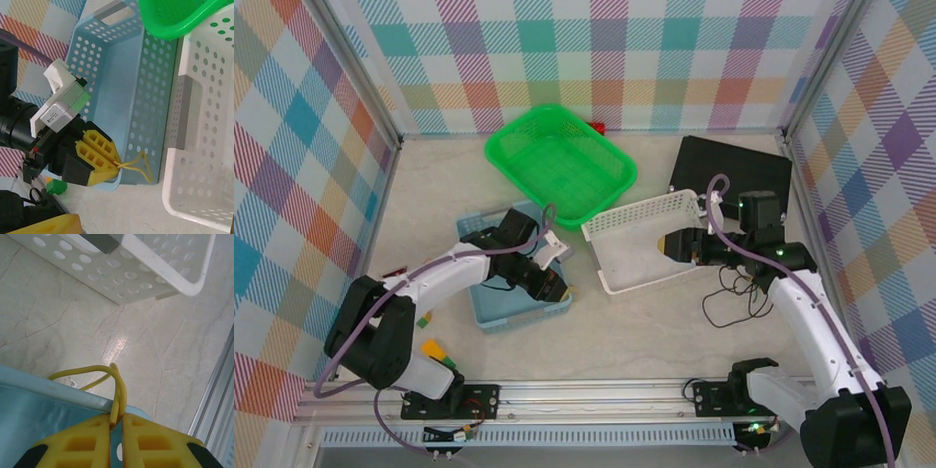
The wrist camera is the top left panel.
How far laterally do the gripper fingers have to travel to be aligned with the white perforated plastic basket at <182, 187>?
3.0 cm to the right

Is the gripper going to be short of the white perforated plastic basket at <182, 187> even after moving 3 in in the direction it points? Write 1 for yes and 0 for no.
1

